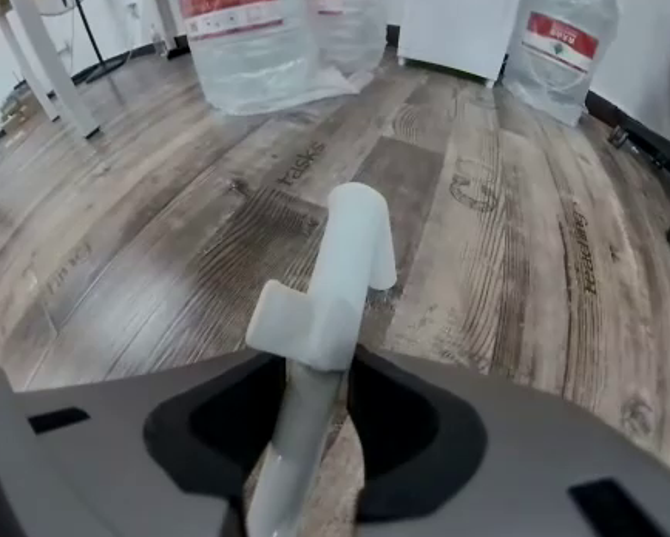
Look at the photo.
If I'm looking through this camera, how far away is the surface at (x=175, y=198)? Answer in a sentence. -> The surface at (x=175, y=198) sits about 10.2 inches away.
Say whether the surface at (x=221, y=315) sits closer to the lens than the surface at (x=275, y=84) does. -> yes
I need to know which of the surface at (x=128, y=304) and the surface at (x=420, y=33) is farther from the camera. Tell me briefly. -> Farther: the surface at (x=420, y=33)
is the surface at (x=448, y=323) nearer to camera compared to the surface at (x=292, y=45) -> yes
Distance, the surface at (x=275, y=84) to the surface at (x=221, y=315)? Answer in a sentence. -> I'd say 15.6 inches.
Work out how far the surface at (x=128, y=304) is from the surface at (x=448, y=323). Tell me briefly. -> Straight line: 12.0 inches.
